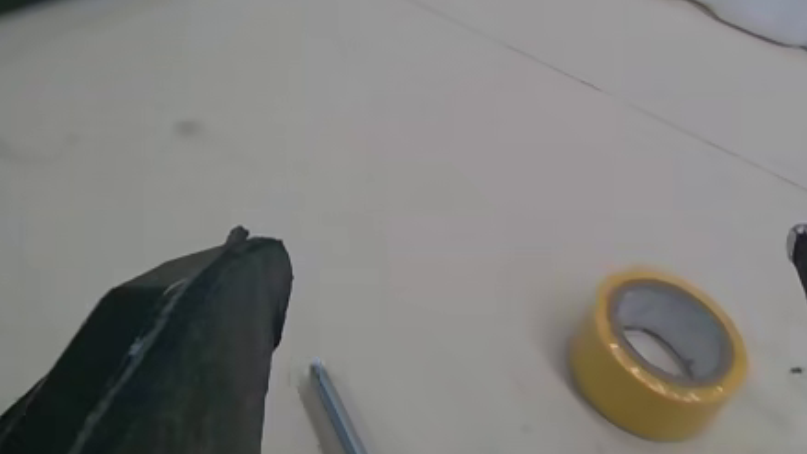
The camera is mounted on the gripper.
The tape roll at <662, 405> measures 4.0 cm across.
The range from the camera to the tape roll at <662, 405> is 17.9 cm.
